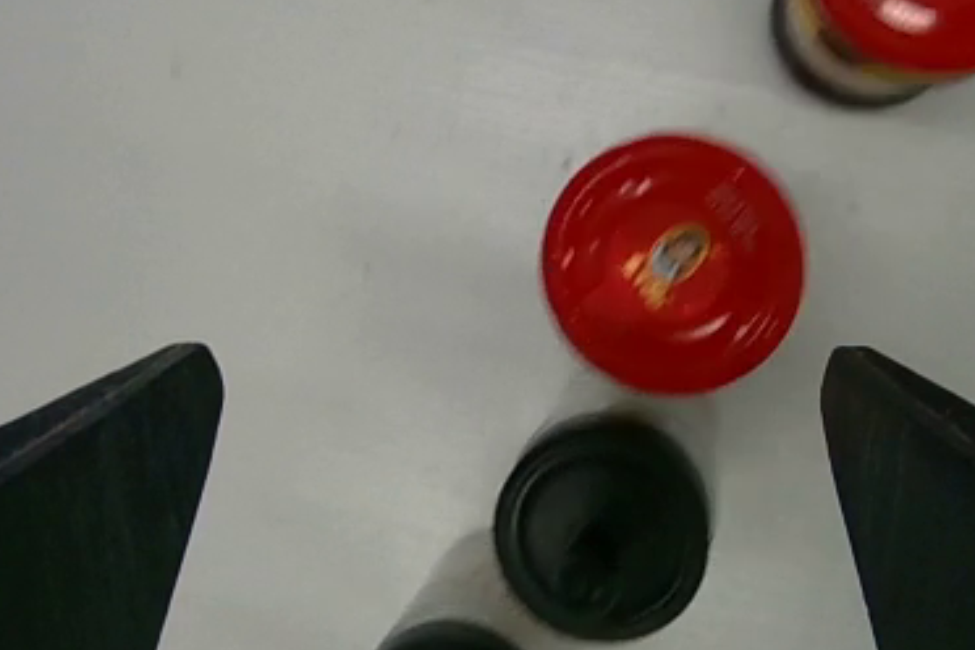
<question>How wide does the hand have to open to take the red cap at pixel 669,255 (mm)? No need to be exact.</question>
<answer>Measured across, the red cap at pixel 669,255 comes to 64 millimeters.</answer>
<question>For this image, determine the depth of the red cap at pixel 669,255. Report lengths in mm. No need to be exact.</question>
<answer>The camera is separated from the red cap at pixel 669,255 by 255 millimeters.</answer>
